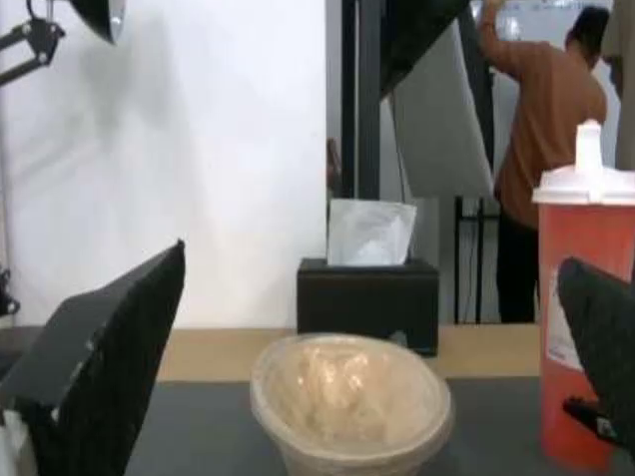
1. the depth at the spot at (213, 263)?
about 83.2 centimetres
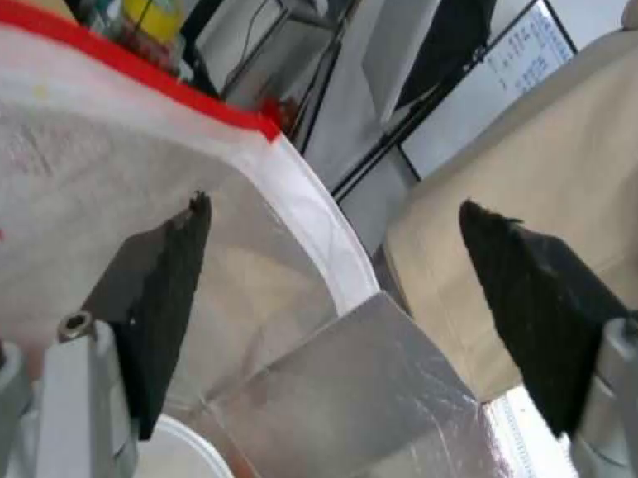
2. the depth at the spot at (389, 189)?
about 247.9 centimetres
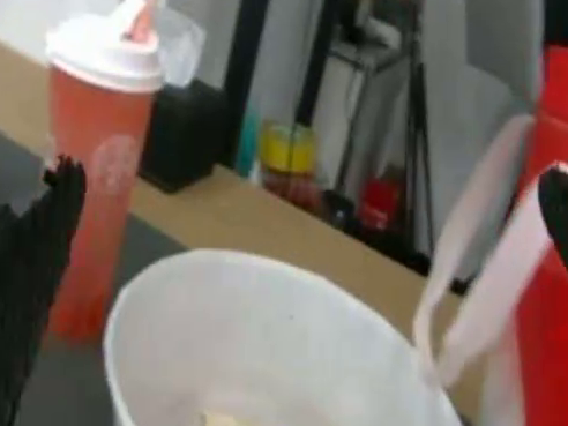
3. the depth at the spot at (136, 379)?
about 39.3 centimetres
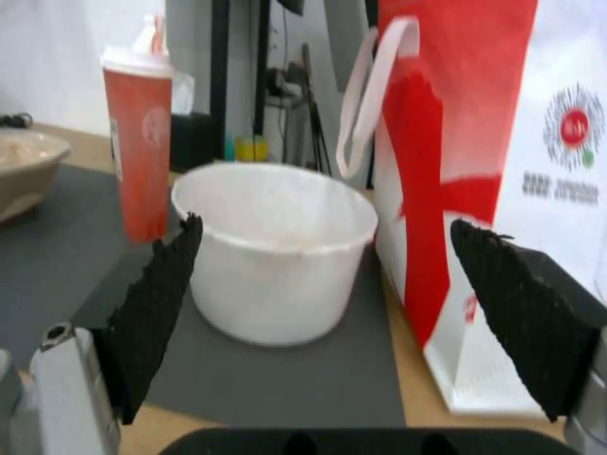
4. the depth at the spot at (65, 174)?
about 62.1 centimetres
